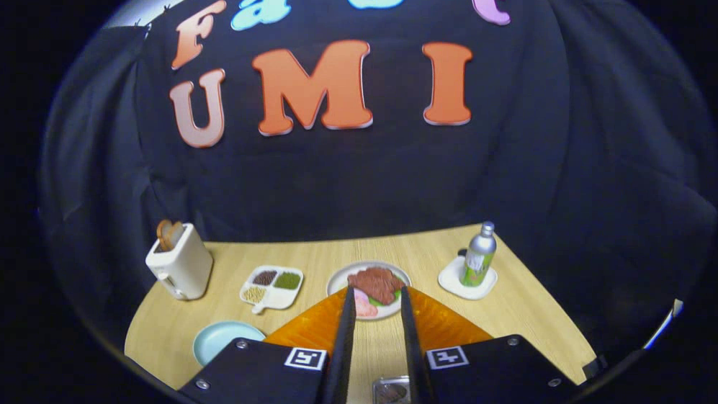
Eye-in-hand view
which nearer the white plate near x=341, y=276 vs the wooden table near x=531, y=306: The wooden table
nearer of the bottle near x=479, y=256 and the divided dish near x=272, y=286: The bottle
the point at x=303, y=258 z distance from camera: 70.3 centimeters
range to the white coaster near x=456, y=282: 51.9 centimeters
the pale blue plate near x=218, y=340 distance to camera: 36.8 centimeters
